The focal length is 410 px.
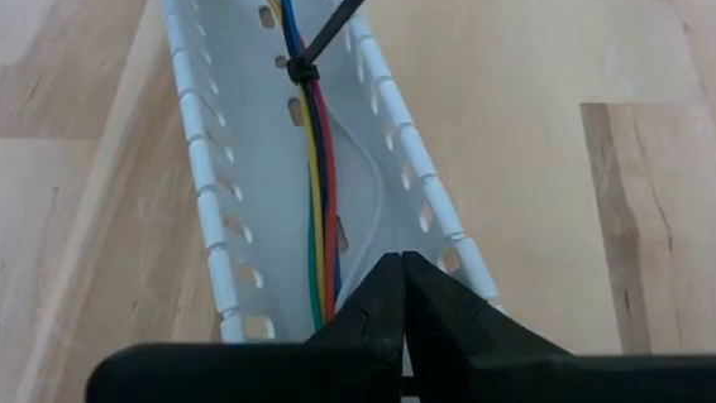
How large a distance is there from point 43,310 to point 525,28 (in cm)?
21.1

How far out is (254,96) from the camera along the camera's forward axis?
161mm

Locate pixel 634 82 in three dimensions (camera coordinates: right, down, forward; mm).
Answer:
(109, -47, 158)

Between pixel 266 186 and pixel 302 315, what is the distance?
48 millimetres

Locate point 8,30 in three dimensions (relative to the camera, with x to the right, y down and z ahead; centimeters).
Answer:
(-15.3, -7.4, 17.8)

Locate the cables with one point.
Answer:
(320, 205)

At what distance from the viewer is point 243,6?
0.571 ft

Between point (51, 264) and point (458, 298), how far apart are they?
144mm

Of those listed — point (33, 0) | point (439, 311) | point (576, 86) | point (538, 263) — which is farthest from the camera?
point (33, 0)

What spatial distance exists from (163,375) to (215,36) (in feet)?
0.524

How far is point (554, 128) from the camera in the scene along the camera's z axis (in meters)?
0.154

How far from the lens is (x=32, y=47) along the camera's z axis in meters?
0.175

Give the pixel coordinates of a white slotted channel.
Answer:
(197, 116)

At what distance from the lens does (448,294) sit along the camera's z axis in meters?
0.079

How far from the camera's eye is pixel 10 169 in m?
0.157

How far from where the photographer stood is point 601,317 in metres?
0.132

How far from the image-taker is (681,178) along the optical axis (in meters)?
0.144

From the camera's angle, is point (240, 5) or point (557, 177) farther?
point (240, 5)
